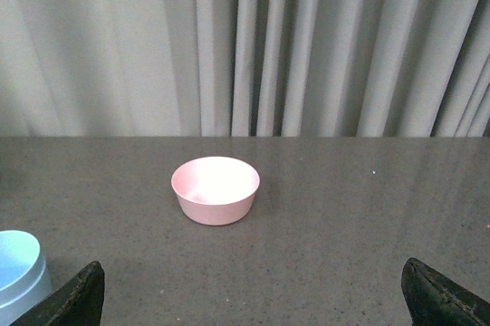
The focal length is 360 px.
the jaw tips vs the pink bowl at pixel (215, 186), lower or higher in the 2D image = lower
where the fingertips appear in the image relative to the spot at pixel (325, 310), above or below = above
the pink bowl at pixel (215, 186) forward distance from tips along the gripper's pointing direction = 39.9 cm
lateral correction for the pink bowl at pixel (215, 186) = left
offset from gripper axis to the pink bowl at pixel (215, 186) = left: 2.0 cm and down: 20.2 cm
